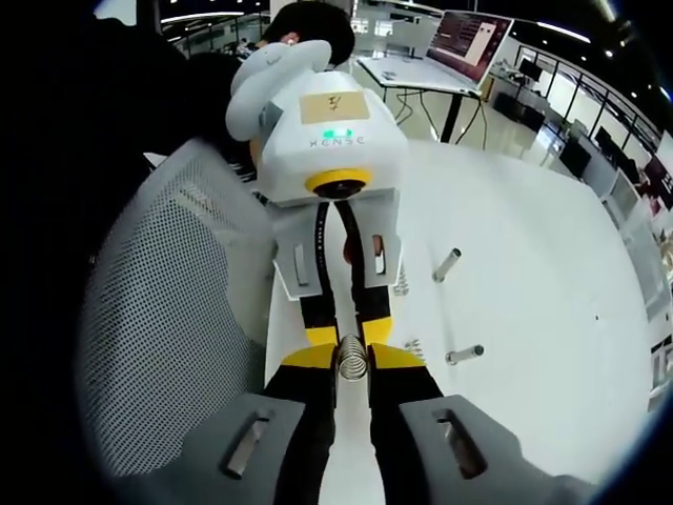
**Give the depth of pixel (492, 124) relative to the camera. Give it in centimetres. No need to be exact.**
252 cm

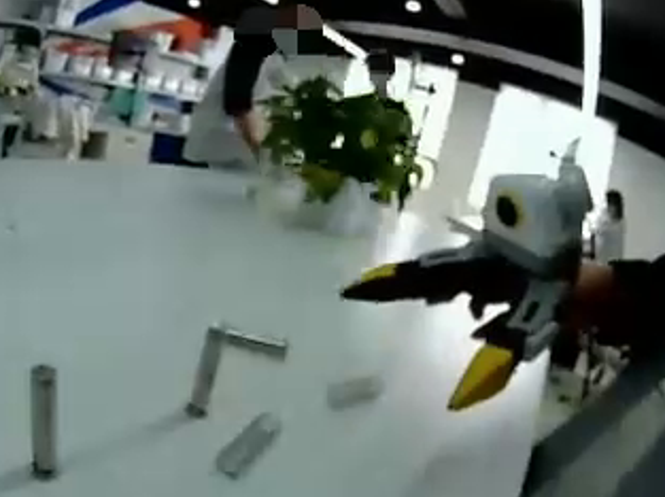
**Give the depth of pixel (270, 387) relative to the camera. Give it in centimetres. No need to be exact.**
31 cm

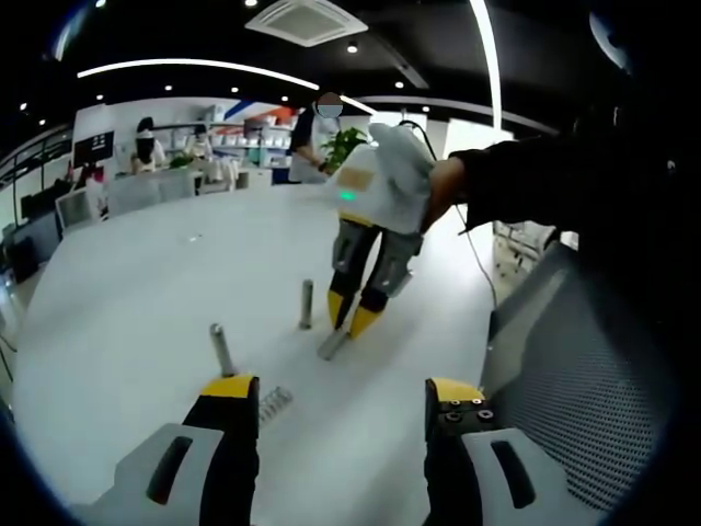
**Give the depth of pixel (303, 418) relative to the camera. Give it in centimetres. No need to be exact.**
16 cm

